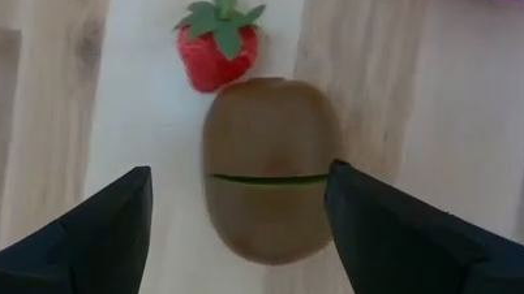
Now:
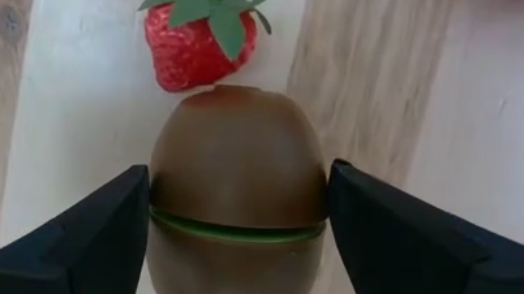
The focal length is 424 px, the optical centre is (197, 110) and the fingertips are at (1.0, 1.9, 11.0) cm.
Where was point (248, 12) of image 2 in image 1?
[249, 27]
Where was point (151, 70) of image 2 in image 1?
[185, 75]
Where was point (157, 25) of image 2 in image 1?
[183, 42]
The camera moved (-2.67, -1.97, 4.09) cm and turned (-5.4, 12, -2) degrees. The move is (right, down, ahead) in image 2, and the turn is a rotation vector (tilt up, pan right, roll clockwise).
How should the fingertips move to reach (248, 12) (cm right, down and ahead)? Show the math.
Match in image 1: (249, 27)
Lens distortion: small
With the camera's turn undone = (249, 27) rotated by (5.4, -12, 2) degrees = (164, -15)
Disparity in x = 164 - 248 = -84 px
Pixels from centre = 164 - 197 = -33 px
Depth = (focal length * move right - pixels from centre * move ahead) / disparity = (424 * (-2.67) - (-33) * 4.09) / (-84) = (-1132.08 - (-134.97)) / (-84) = -997.11 / (-84) = 11.9 cm
Right of the camera = (x - centre x) * depth / focal length = (248 - 197) * 11.9 / 424 = 1.4 cm
Down from the camera = (y - centre y) * depth / focal length = (12 - 110) * 11.9 / 424 = -2.8 cm
From the fingertips = (right, down, depth) - fingertips = (1.4, -2.8, 11.9) - (1.0, 1.9, 11.0) = (0.4, -4.7, 0.9) cm
Would closing now pinch that exact spot? no
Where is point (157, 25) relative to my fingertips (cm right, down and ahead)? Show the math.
Match in image 1: (183, 42)
Lens distortion: small
With the camera's turn undone = (183, 42) rotated by (5.4, -12, 2) degrees = (94, -5)
Disparity in x = 94 - 157 = -63 px
Pixels from centre = 94 - 197 = -103 px
Depth = (focal length * move right - pixels from centre * move ahead) / disparity = (424 * (-2.67) - (-103) * 4.09) / (-63) = (-1132.08 - (-421.27)) / (-63) = -710.81 / (-63) = 11.3 cm
Right of the camera = (x - centre x) * depth / focal length = (157 - 197) * 11.3 / 424 = -1.1 cm
Down from the camera = (y - centre y) * depth / focal length = (25 - 110) * 11.3 / 424 = -2.3 cm
From the fingertips = (right, down, depth) - fingertips = (-1.1, -2.3, 11.3) - (1.0, 1.9, 11.0) = (-2.1, -4.2, 0.3) cm
Would closing now pinch that exact spot? no
